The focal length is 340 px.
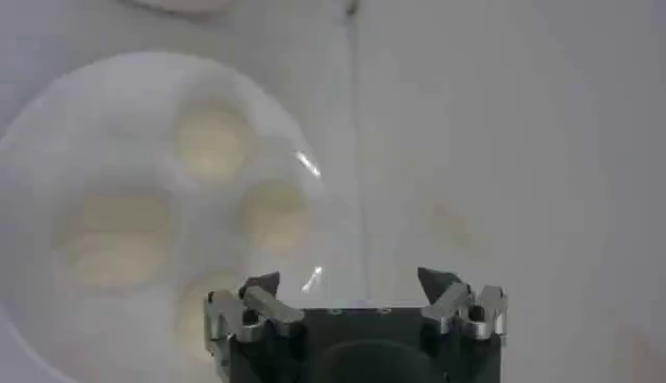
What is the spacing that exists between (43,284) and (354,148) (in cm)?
39.7

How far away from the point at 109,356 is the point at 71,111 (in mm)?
192

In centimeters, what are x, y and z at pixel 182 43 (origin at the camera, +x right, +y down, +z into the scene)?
(-15.9, -15.9, 35.0)

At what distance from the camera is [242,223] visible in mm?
368

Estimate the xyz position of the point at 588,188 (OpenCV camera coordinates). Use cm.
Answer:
(24.5, -0.7, 32.4)

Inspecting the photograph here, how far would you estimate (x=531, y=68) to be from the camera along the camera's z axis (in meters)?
0.374

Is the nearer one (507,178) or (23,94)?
(23,94)

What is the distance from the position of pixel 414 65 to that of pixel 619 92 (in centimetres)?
24.3

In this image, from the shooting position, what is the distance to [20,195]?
23.4 centimetres

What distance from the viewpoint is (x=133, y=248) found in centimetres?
28.9

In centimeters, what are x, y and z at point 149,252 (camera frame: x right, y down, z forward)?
(-16.4, 4.9, 29.7)

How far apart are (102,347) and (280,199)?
0.712 ft

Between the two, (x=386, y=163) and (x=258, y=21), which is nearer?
(x=258, y=21)

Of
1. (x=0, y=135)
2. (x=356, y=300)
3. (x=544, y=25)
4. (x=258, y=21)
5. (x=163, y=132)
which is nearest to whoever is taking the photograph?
(x=0, y=135)

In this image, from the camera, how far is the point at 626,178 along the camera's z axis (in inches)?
11.98

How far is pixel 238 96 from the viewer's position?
14.30 inches

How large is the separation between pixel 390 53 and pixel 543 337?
41.8 centimetres

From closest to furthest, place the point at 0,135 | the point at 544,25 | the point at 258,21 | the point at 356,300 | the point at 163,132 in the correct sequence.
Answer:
the point at 0,135, the point at 163,132, the point at 544,25, the point at 258,21, the point at 356,300

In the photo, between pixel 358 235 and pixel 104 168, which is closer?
pixel 104 168

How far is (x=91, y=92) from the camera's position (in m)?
0.266

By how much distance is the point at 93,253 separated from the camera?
267 millimetres

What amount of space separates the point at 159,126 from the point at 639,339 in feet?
1.530

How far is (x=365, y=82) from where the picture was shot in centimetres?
54.2
